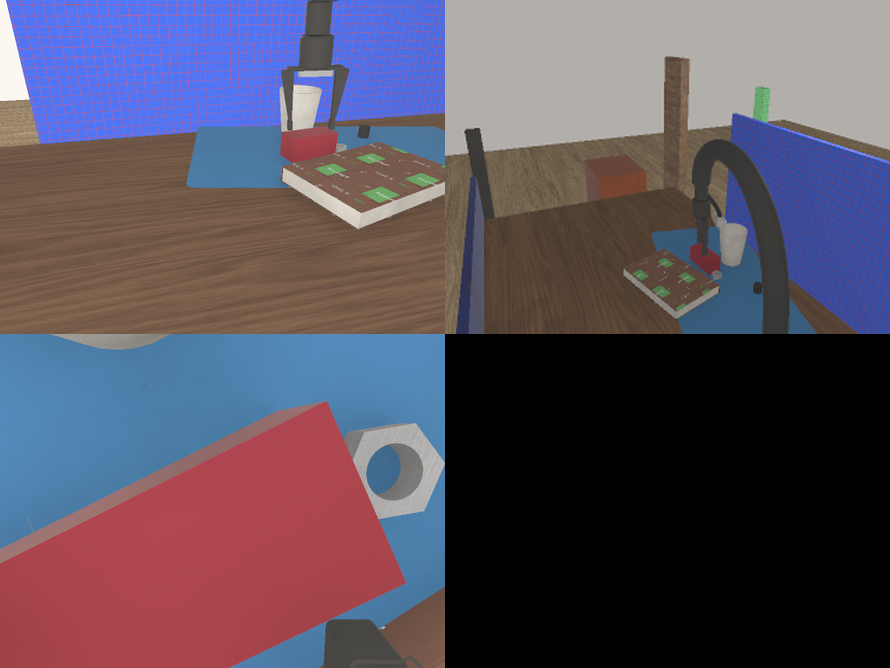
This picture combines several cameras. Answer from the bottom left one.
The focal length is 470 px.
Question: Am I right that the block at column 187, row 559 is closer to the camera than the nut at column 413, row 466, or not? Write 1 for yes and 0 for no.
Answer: 1

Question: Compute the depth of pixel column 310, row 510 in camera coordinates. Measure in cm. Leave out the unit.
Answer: 10.0

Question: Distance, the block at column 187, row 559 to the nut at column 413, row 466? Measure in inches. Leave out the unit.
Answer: 3.2

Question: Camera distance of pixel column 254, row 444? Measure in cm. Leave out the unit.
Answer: 9.7

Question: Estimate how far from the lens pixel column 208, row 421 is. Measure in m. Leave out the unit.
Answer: 0.143

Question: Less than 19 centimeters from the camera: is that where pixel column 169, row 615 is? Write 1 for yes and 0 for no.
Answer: 1

